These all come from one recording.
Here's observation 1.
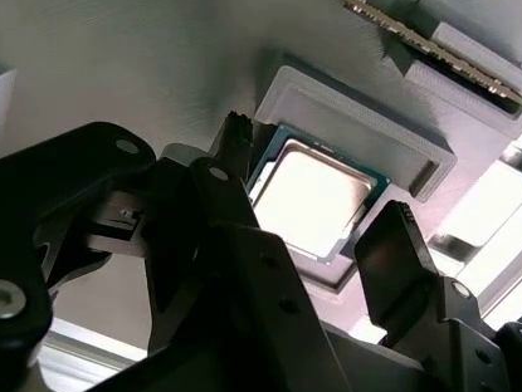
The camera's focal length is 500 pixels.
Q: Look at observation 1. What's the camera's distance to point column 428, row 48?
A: Approx. 11.4 centimeters.
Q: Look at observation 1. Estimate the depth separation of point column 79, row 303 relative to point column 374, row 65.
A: Approx. 5.3 centimeters.
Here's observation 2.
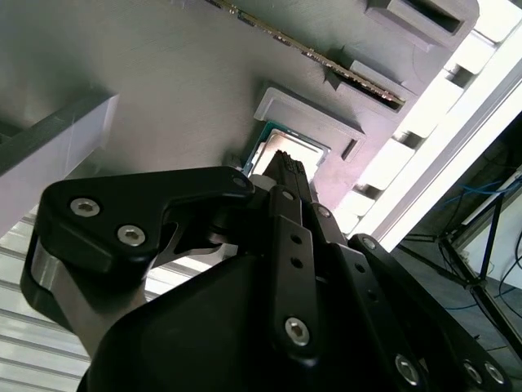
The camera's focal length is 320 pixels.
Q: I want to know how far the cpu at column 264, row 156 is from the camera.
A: Approx. 17.1 centimeters.
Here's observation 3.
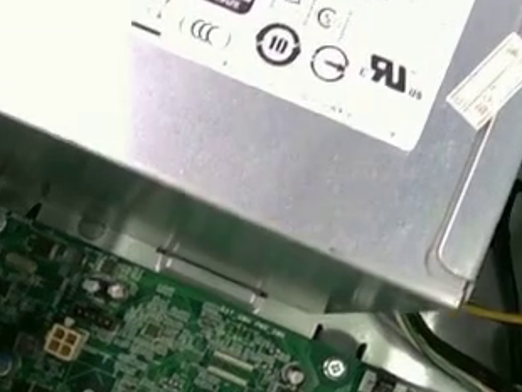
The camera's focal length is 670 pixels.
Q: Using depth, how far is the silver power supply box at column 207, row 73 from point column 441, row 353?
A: Approx. 16.6 centimeters.
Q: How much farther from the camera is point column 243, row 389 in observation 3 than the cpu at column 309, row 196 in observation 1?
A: 8.1 centimeters.
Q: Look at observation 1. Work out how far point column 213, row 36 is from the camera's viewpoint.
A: Approx. 14.0 centimeters.
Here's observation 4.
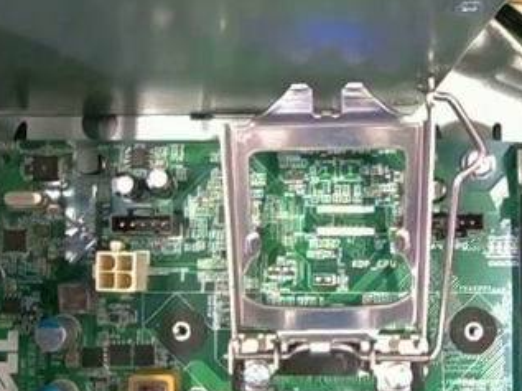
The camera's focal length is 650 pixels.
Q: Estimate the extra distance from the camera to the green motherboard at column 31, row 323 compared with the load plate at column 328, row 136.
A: Approx. 2.4 centimeters.
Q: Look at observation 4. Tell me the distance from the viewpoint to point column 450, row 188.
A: Approx. 16.7 centimeters.
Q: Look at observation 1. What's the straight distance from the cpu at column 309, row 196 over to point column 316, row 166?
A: Approx. 1.0 centimeters.
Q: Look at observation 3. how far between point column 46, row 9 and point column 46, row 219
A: Approx. 15.0 centimeters.
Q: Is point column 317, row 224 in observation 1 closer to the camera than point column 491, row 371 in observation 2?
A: Nope.
